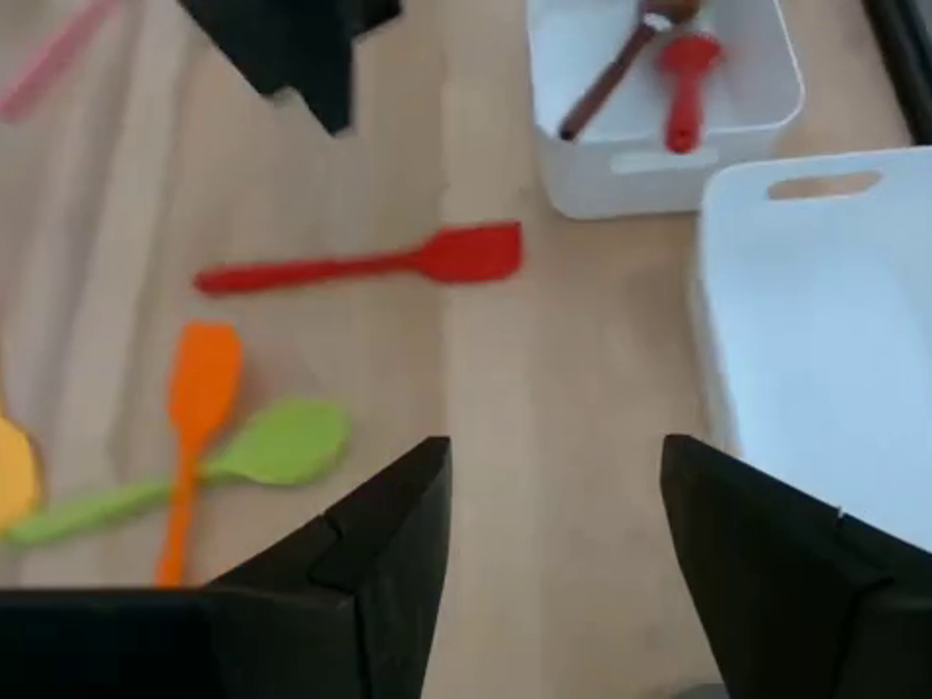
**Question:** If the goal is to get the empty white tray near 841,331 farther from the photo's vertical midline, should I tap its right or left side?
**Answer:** left

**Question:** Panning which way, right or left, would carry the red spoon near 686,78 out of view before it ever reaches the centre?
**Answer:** left

